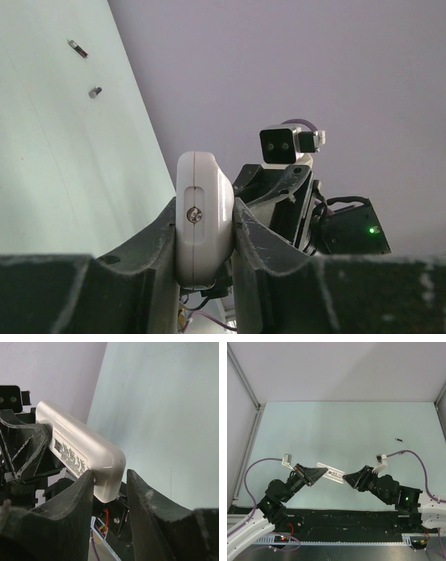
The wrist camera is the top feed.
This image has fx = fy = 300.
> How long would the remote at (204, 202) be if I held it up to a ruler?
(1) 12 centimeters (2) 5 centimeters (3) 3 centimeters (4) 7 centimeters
(2) 5 centimeters
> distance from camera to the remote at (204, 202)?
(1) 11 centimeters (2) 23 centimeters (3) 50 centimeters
(1) 11 centimeters
